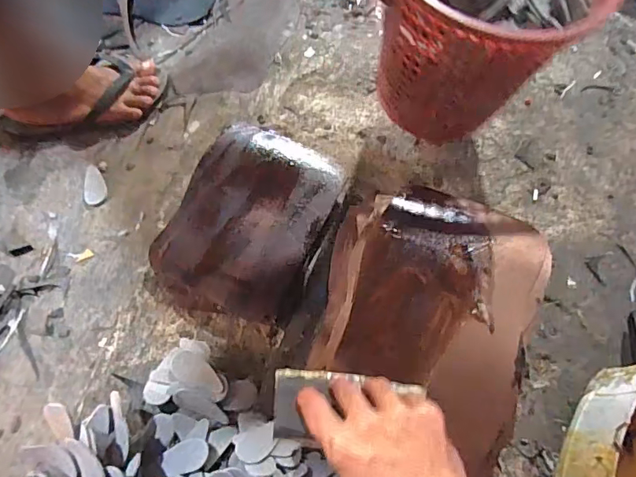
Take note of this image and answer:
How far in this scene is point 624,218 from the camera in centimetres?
72.1

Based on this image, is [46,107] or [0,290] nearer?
[0,290]

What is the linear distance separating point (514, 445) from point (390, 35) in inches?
20.63

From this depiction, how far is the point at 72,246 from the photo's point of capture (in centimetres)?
69.9

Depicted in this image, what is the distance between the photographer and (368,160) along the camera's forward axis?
0.752 metres

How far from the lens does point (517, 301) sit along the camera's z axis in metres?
0.471

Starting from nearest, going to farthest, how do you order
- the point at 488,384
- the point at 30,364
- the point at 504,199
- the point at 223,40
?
the point at 488,384 → the point at 30,364 → the point at 504,199 → the point at 223,40

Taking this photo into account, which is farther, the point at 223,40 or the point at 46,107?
the point at 223,40

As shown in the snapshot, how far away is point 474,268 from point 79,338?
492 millimetres

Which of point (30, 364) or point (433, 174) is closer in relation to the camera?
point (30, 364)

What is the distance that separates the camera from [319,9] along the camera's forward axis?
84.1 centimetres

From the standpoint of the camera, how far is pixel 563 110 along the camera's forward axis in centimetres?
79.2

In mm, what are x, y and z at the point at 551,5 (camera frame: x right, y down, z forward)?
(269, -269, 552)

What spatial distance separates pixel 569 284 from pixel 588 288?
0.081 ft

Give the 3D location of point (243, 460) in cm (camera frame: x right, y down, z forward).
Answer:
(-8.2, 24.5, 53.0)

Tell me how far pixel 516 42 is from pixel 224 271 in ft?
1.402

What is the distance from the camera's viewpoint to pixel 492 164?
0.745 meters

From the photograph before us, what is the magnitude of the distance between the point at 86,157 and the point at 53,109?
0.291ft

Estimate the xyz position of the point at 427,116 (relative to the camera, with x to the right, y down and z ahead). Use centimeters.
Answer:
(14.3, -15.9, 62.8)

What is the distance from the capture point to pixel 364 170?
748 mm

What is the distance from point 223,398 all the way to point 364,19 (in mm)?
662

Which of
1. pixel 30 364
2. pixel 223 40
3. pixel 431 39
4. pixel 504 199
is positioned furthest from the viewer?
pixel 223 40

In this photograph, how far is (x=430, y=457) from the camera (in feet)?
1.052
